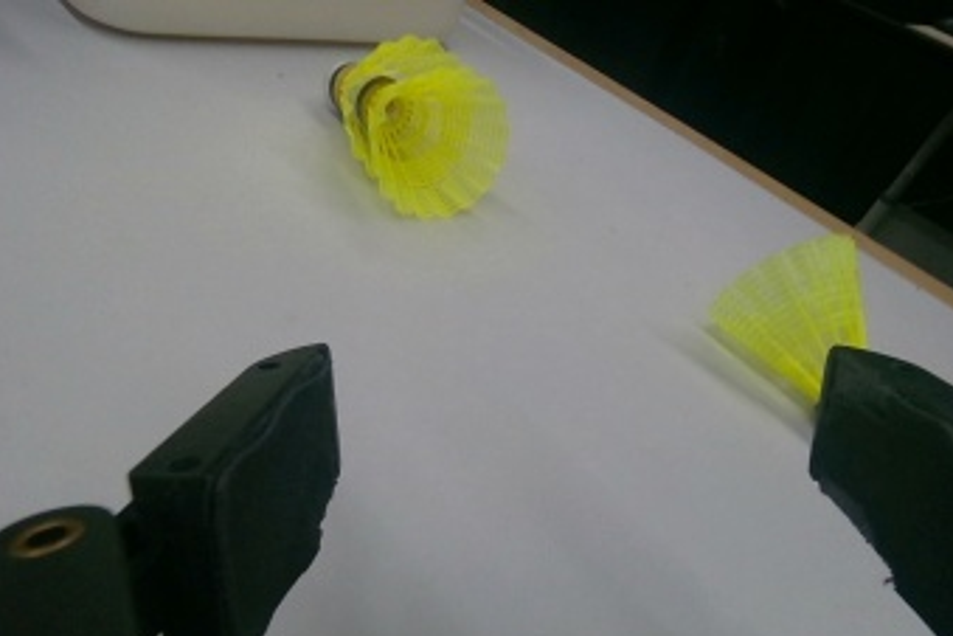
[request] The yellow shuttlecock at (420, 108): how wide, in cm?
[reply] 6.5cm
